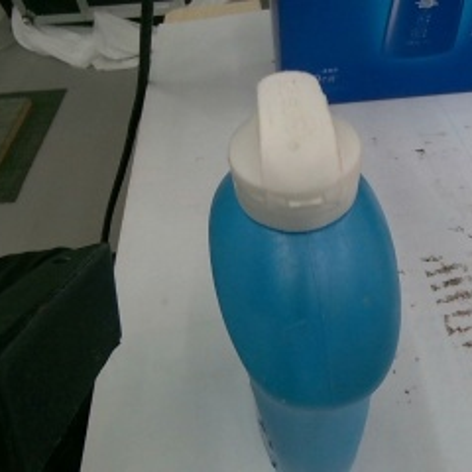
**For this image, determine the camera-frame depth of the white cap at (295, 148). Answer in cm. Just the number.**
9.5

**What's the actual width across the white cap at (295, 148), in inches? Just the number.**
1.2

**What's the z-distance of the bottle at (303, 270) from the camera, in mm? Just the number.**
103

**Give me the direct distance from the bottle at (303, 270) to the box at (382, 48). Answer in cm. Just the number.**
34.2

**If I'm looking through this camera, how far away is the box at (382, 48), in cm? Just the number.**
38.2

